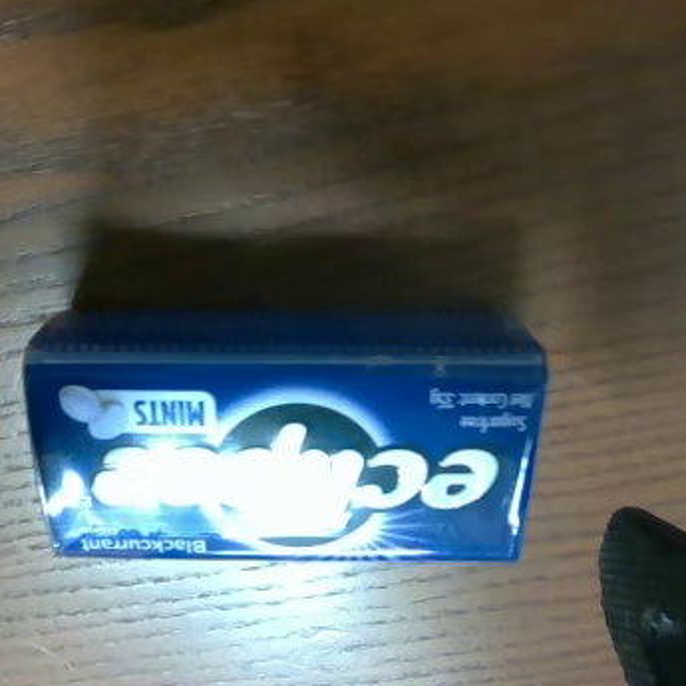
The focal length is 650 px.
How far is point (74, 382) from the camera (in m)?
0.095
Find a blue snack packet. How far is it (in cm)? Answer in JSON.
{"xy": [267, 436], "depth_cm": 9.7}
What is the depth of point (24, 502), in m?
0.132
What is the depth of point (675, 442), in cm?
12.0
